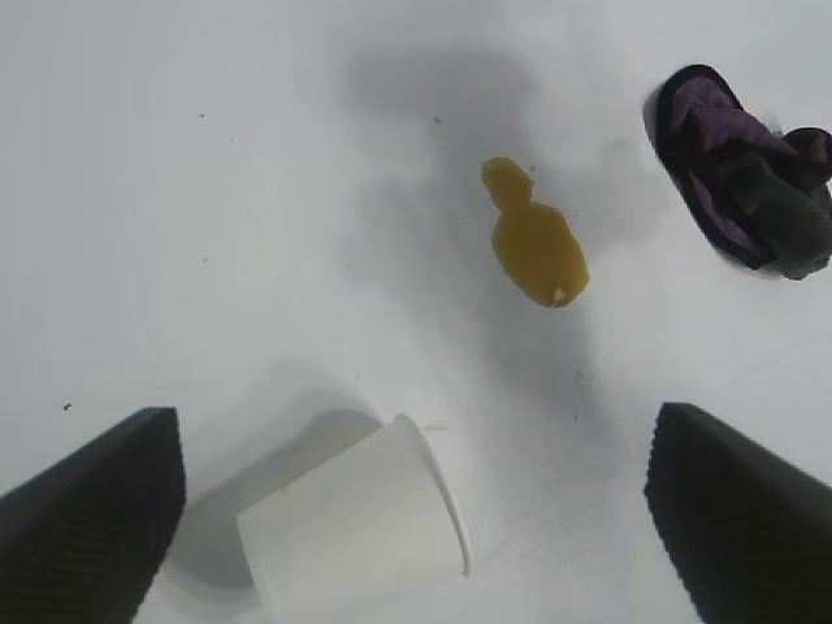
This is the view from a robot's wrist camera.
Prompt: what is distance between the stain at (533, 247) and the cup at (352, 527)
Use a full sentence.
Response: In the real scene, the stain at (533, 247) and the cup at (352, 527) are separated by 18.2 centimetres, point to point.

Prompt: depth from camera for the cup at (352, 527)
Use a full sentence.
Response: From the viewpoint of this photo, the cup at (352, 527) is 24.4 centimetres away.

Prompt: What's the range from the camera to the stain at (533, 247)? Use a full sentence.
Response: Along the camera's viewing axis, the stain at (533, 247) is 36.3 centimetres out.

